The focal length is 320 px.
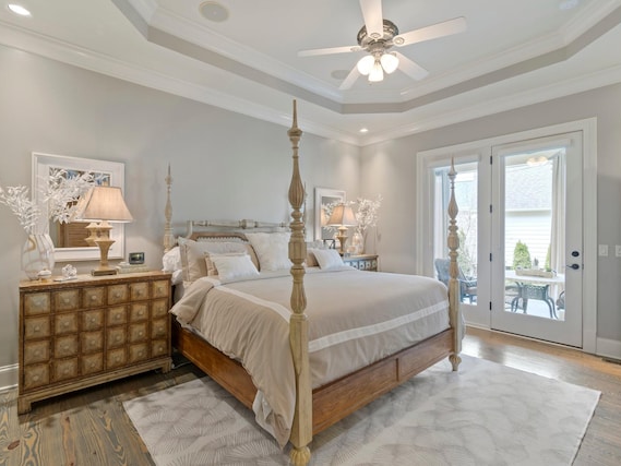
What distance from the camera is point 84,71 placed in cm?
297

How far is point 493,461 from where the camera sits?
181 cm

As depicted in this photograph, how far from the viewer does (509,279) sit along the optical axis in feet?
13.5

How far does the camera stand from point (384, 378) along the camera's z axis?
7.33ft

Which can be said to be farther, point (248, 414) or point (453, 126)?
point (453, 126)

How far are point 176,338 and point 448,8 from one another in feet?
12.8

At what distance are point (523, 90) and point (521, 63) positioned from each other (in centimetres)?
45

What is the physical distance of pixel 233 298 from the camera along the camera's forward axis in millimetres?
2280

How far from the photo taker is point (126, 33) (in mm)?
2693

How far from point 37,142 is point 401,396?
3760mm

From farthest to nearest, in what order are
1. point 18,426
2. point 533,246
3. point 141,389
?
point 533,246 > point 141,389 > point 18,426

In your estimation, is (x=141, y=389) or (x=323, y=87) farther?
(x=323, y=87)

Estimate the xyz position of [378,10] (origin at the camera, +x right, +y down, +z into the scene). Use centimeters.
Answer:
(47, -156, 223)

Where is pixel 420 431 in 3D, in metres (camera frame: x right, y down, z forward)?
(0.71, 1.29, 2.07)

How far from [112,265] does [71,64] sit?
1.92 meters

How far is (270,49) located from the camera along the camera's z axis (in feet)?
11.2

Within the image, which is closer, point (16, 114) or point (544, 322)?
point (16, 114)

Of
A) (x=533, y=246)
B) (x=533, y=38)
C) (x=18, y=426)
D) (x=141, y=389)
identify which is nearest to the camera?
(x=18, y=426)

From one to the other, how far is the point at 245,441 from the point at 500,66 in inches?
173

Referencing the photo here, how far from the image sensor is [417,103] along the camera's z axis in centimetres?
438

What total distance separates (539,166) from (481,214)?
84cm

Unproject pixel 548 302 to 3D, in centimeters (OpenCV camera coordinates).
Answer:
(282, 83, 381)

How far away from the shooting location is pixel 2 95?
2593 mm
